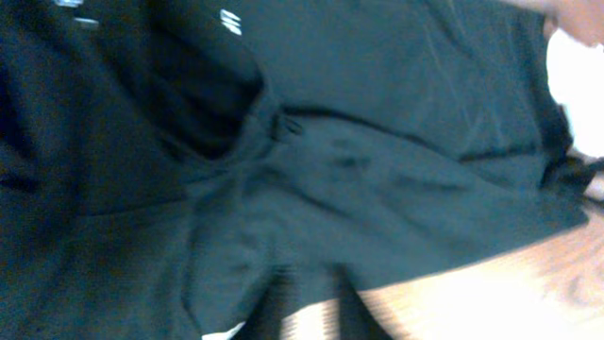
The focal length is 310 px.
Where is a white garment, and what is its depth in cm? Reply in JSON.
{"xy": [576, 60], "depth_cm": 41.3}
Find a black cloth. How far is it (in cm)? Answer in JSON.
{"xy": [343, 137], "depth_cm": 24.7}
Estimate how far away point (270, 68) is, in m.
0.223
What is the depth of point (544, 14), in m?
0.398
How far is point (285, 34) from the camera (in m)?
0.231
